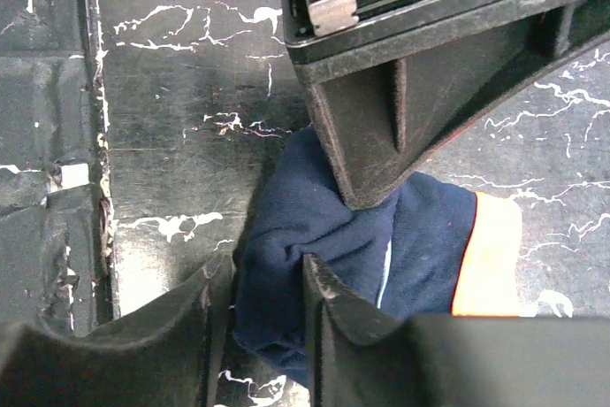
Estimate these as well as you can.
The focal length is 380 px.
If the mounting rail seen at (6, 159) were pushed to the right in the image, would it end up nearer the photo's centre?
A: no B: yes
B: yes
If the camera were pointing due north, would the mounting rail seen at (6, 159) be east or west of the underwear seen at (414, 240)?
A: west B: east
A: west
